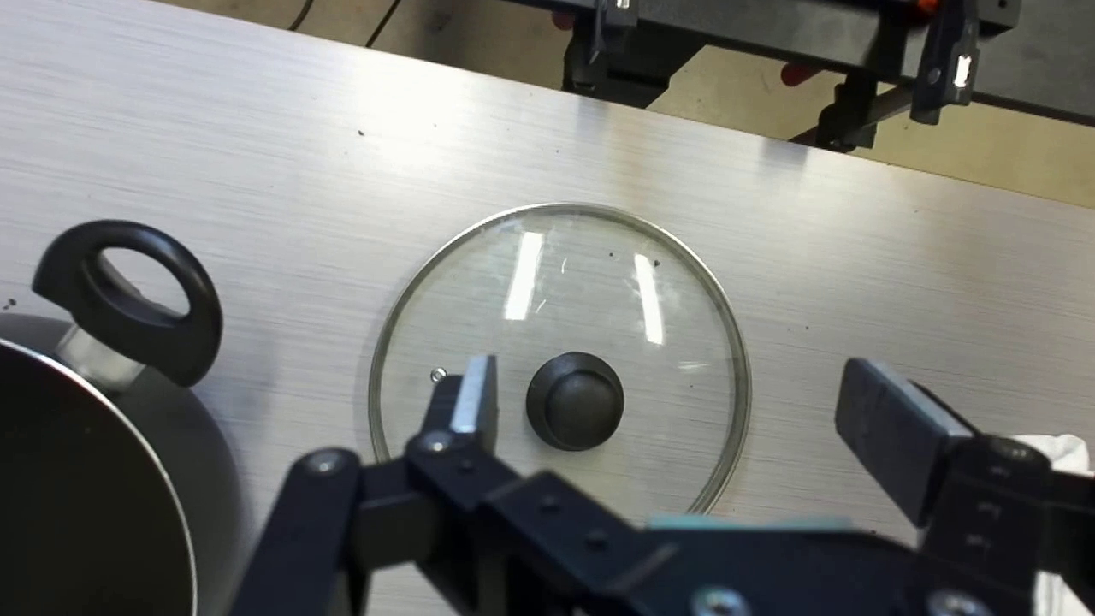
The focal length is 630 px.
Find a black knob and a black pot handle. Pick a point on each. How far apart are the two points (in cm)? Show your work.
Black knob: pixel (576, 390), depth: about 36.6 cm
Black pot handle: pixel (168, 340), depth: about 28.5 cm
Offset in the image plane: about 19.2 cm
Depth offset = 36.6 - 28.5 = 8.1 cm
Straight-line distance = sqrt(offset in the image plane^2 + depth offset^2) = sqrt(19.2^2 + 8.1^2) = 20.8 cm
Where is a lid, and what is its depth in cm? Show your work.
Position in the image: (565, 289)
Edge pixels: (392, 310), (749, 393)
Size in the image = sqrt((749 - 392)^2 + (393 - 310)^2) = 367 px
Physical size: about 24.7 cm
Depth = focal length * physical size / size in the image = 630 * 24.7 / 367 = 42.4 cm
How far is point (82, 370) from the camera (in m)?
0.30
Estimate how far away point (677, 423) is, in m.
0.42
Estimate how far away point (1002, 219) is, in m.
0.46
